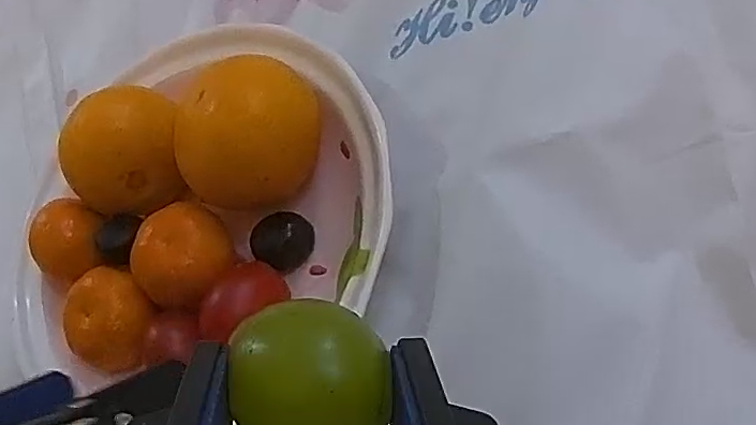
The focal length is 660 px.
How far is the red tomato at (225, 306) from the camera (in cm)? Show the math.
Actual size ~ 3.6 cm
Opposite edges: (198, 325), (277, 272)
Size in pixels = sqrt((277 - 198)**2 + (325 - 272)**2) = 95 px
Distance = focal length * actual size / size in pixels = 660 * 3.6 / 95 = 25.0 cm
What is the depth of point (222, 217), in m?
0.277
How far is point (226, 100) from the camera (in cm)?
24.9
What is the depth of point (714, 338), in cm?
17.1
